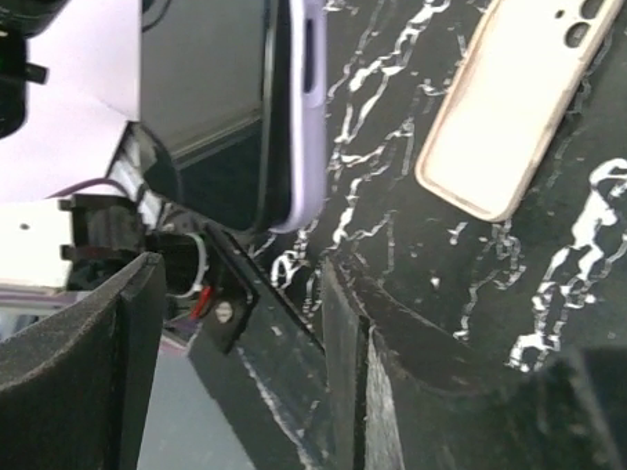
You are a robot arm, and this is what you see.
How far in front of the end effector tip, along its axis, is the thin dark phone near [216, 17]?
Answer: 6.5 cm
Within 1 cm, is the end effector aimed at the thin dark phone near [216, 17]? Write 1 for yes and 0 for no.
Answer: 0
